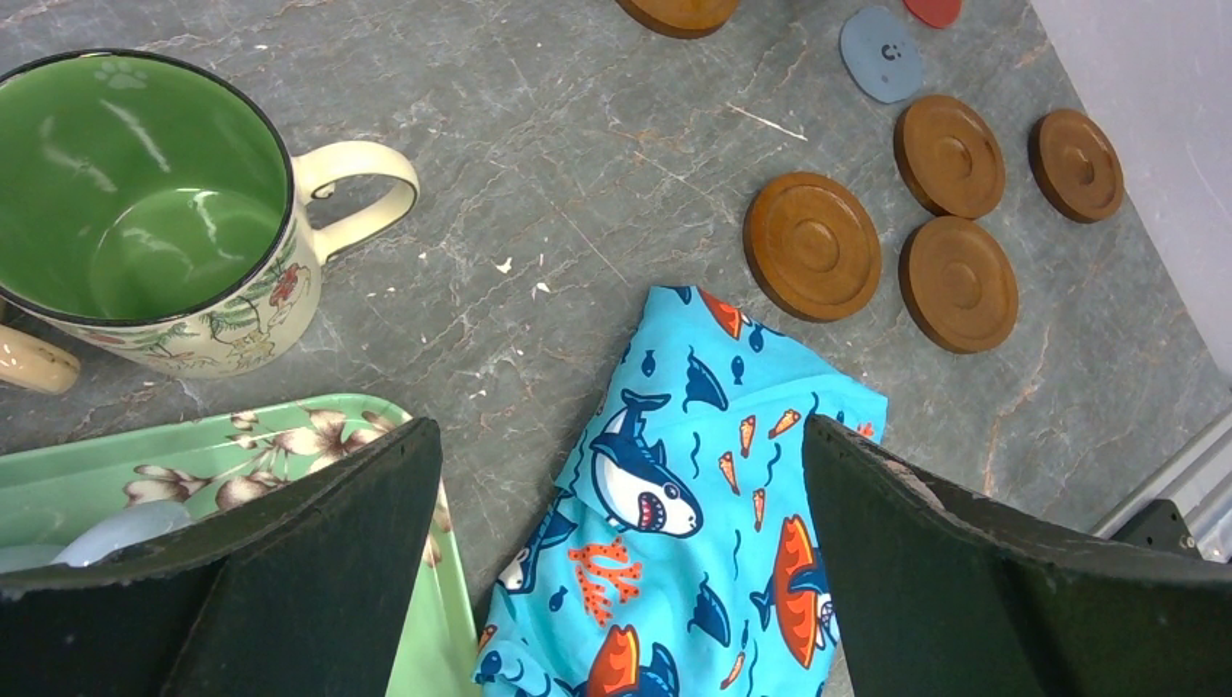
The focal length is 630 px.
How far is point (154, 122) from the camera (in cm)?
24.5
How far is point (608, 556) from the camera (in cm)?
32.6
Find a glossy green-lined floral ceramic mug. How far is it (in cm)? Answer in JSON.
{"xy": [164, 253], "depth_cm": 30.0}
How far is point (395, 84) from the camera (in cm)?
36.7
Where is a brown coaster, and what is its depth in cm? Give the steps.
Pixel: (809, 233)
Edge pixels: (777, 178), (846, 315)
Size in pixels = √((846 − 777)² + (315 − 178)²) = 153 px
True size ≈ 10.8 cm
Depth = focal length × true size / size in pixels = 630 × 10.8 / 153 = 44.5 cm
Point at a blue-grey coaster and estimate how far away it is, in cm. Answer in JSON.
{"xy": [879, 50], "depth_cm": 51.7}
